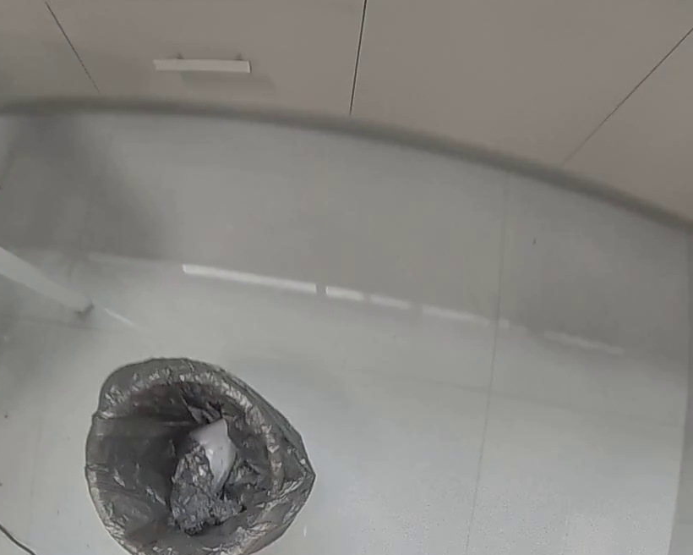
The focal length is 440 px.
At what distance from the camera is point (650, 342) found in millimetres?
807

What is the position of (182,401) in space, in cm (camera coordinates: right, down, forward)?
(-21.1, 15.1, 52.0)

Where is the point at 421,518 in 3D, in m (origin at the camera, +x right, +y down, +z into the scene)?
(0.133, 0.400, 0.662)

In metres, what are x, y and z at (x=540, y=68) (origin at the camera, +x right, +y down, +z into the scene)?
(0.261, -0.294, 0.572)

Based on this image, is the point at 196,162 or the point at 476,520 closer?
the point at 476,520

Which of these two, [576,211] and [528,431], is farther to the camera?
[576,211]

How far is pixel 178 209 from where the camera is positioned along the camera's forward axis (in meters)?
0.802

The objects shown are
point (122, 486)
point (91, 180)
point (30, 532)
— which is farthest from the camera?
point (91, 180)

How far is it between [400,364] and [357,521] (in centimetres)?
28.0

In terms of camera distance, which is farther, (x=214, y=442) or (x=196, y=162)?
(x=196, y=162)

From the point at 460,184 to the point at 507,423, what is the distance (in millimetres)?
461

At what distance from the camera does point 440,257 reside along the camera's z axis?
2.669ft

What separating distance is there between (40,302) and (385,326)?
64.9 centimetres

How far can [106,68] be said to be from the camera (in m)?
0.679

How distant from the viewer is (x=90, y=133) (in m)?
0.846

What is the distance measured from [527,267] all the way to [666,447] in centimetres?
47.3

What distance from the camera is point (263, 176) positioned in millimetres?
835

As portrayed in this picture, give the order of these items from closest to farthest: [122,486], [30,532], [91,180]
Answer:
[122,486], [30,532], [91,180]

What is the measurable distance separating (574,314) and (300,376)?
0.538 m

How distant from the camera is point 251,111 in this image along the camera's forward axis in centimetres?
87.0

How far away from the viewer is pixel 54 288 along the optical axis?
0.620m

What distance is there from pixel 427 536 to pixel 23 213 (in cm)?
100.0

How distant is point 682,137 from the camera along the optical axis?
59.6 cm
